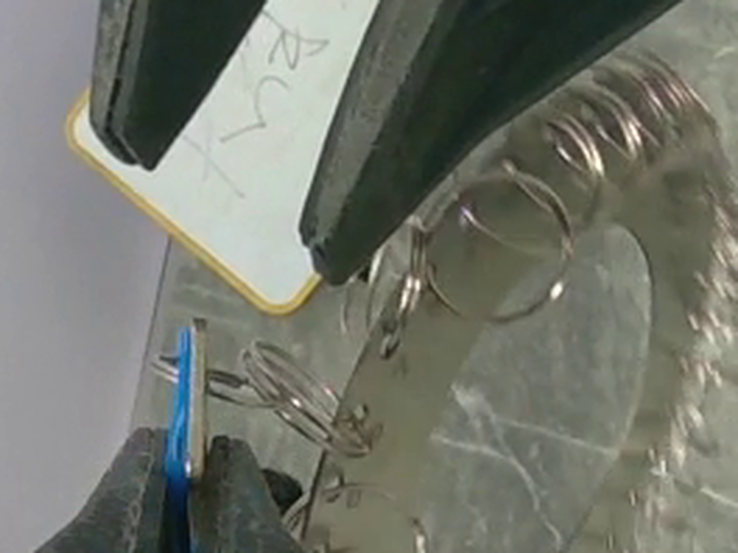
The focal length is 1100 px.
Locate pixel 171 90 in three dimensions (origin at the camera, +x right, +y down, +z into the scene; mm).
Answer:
(-28, -26, 153)

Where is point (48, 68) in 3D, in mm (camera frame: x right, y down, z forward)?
(-237, -154, 799)

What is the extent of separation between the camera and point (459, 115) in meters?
0.140

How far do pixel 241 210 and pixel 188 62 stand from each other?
0.577 meters

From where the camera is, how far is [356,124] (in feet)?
0.425

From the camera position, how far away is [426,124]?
0.436 ft

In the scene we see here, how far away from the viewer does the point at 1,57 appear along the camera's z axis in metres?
0.763

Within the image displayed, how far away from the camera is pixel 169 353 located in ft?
2.693

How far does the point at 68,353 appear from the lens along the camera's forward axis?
2.591 ft

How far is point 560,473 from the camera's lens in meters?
0.595

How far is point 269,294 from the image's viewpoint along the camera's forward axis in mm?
722

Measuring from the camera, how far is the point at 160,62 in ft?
0.490

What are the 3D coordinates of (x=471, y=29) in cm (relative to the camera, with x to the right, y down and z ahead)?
(1.1, -2.8, 13.0)
